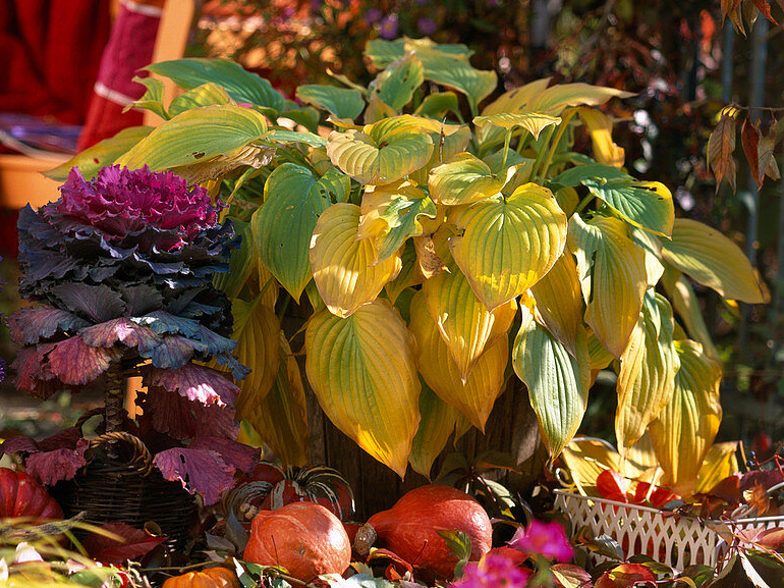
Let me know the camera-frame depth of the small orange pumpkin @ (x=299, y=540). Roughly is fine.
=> 2.1 meters from the camera.
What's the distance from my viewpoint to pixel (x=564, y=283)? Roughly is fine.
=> 2.3 meters, roughly.
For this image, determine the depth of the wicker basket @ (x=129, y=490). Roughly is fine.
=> Depth: 2.2 meters.
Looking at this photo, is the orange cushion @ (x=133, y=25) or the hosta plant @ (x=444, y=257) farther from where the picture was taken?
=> The more distant is the orange cushion.
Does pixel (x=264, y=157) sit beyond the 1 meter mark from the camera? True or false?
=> true
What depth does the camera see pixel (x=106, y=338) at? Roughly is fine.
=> 2.1 meters, roughly.
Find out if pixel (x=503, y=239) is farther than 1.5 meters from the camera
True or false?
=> true
